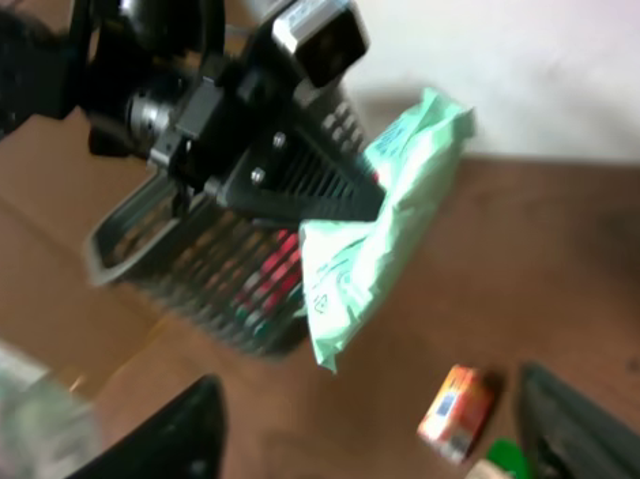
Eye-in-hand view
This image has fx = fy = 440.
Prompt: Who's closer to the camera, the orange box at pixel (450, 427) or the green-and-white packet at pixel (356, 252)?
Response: Comparing how far the orange box at pixel (450, 427) and the green-and-white packet at pixel (356, 252) are from the camera, the nearer is the green-and-white packet.

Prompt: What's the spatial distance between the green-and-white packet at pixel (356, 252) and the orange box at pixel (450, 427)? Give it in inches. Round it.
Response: The straight-line distance between the green-and-white packet at pixel (356, 252) and the orange box at pixel (450, 427) is 11 inches.

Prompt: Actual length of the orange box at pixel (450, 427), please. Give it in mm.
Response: The actual length of the orange box at pixel (450, 427) is close to 83 millimetres.

